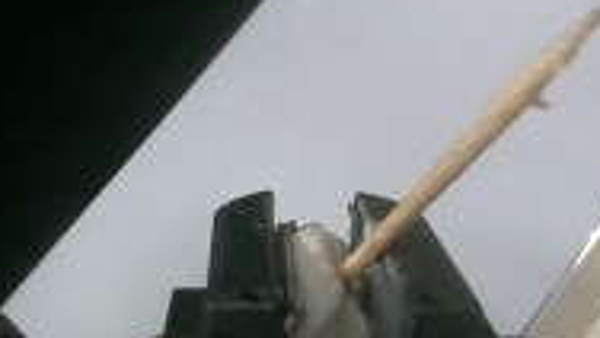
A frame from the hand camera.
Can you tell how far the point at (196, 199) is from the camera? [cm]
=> It's roughly 39.4 cm from the lens.
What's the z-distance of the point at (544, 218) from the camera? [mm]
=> About 260 mm.
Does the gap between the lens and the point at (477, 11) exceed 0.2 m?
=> yes
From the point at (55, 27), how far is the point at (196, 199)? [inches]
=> They're about 23.3 in apart.
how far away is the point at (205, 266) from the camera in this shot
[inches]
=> Approximately 13.9 in.
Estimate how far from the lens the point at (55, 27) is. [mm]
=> 888 mm from the camera.
